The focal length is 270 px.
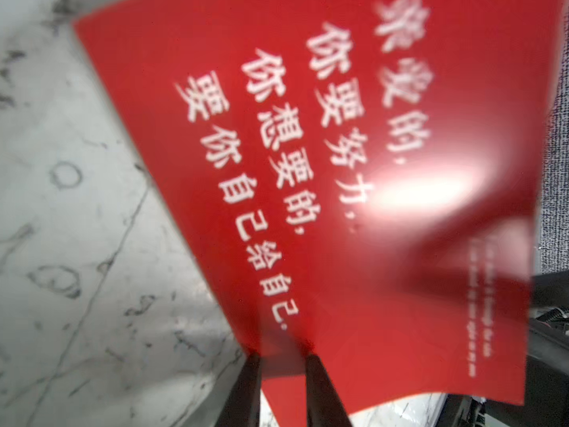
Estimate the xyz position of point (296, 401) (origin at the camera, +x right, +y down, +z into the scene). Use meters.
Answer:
(0.004, 0.062, 0.093)

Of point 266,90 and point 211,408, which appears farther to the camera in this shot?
point 211,408

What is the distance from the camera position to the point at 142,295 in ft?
0.205

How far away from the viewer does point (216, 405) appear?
79 millimetres

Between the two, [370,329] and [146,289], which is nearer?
[146,289]

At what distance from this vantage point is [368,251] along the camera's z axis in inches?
3.07

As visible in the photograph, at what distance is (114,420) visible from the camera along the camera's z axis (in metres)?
0.061

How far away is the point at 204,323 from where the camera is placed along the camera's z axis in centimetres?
7.2

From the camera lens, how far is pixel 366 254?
78 mm

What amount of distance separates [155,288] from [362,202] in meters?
0.056

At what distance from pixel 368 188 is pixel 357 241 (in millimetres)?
15

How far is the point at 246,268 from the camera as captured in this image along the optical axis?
7.2 cm

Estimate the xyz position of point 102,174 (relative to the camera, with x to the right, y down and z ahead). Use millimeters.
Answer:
(-38, -8, 55)

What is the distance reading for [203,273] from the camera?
0.069 m

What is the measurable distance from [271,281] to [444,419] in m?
0.239

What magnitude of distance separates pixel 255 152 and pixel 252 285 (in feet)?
0.114

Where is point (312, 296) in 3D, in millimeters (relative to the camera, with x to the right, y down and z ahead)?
(8, 23, 80)

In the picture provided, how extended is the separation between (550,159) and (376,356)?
445 millimetres

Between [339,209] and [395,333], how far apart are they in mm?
50

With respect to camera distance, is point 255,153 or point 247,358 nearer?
point 255,153

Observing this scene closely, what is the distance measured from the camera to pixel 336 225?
0.238 ft
